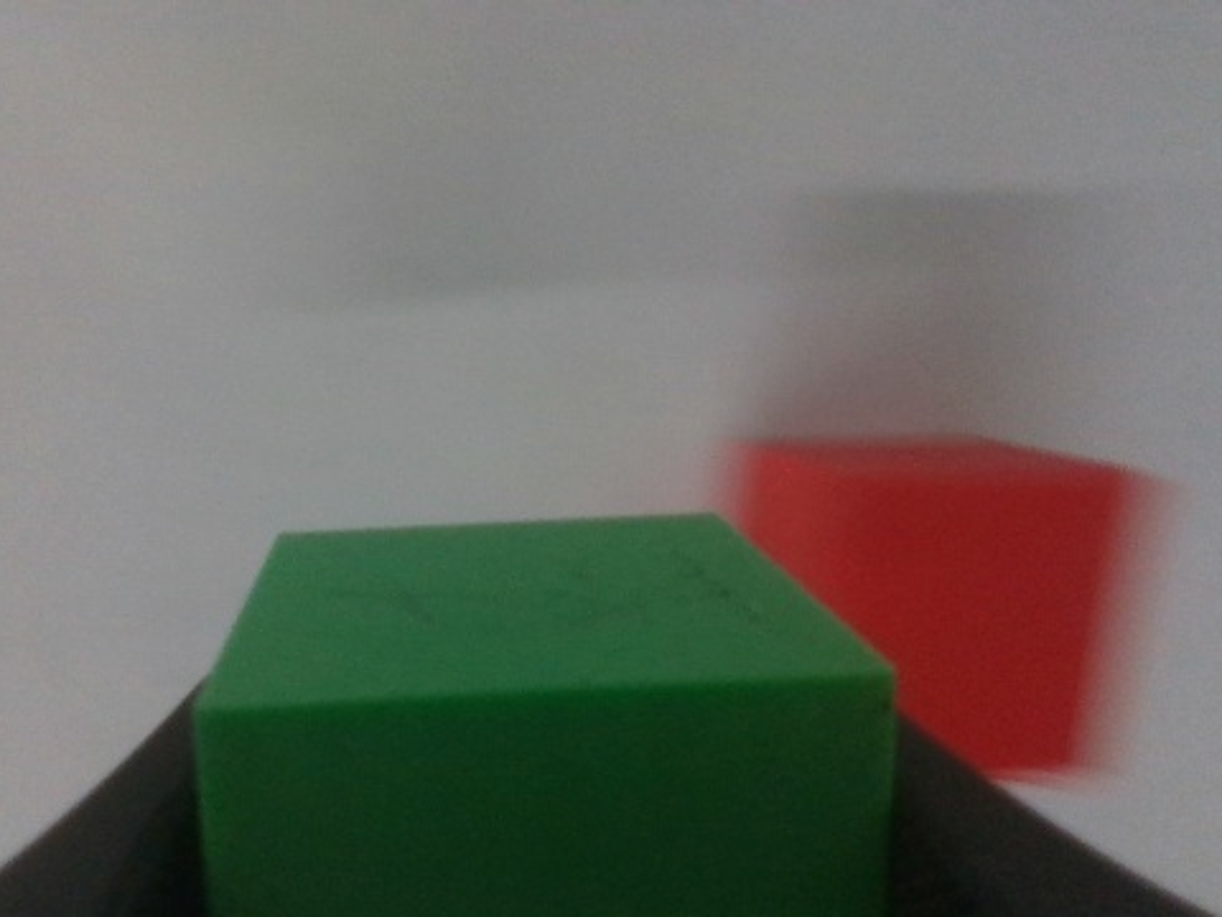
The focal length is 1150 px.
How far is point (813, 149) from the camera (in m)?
0.210
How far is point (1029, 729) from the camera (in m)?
0.170
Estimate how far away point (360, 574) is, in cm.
13.3
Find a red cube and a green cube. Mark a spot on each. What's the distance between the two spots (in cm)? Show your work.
Red cube: pixel (953, 538), depth ~ 16.4 cm
Green cube: pixel (546, 717), depth ~ 9.0 cm
Difference in the image plane ~ 6.2 cm
Depth difference = 16.4 - 9.0 = 7.4 cm
Distance = sqrt(difference in the image plane**2 + depth difference**2) = sqrt(6.2**2 + 7.4**2) = 9.7 cm
